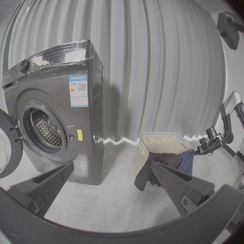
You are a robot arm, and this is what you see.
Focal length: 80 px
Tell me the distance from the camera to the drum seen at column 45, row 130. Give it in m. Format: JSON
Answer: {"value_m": 0.459}
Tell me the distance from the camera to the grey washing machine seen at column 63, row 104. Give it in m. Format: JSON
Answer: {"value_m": 0.259}
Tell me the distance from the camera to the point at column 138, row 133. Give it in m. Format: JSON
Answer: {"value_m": 1.032}
